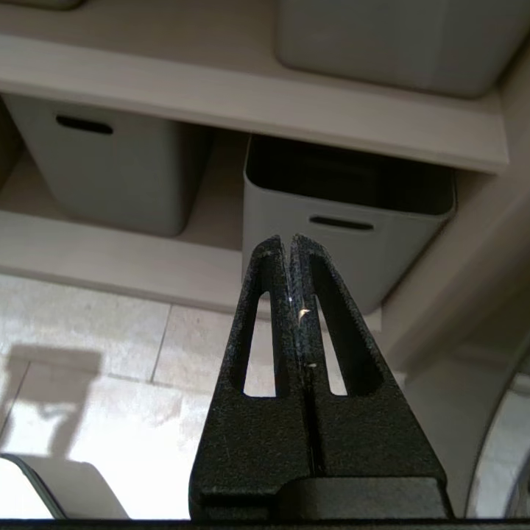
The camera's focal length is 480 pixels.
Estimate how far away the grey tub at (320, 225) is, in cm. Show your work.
Real size ≈ 23.7 cm
Opposite edges: (243, 212), (429, 244)
Size in pixels = √((429 − 243)² + (244 − 212)²) = 189 px
Distance = focal length × real size ÷ size in pixels = 480 × 23.7 ÷ 189 = 60.2 cm
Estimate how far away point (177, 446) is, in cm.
72.3
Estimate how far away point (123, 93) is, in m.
0.47
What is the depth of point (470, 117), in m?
0.49
